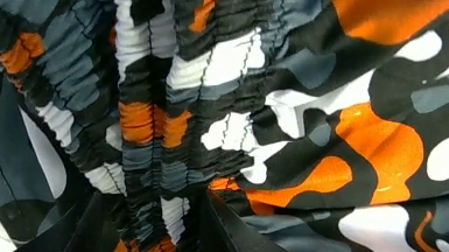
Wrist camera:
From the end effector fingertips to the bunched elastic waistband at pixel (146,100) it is 5.0 centimetres.
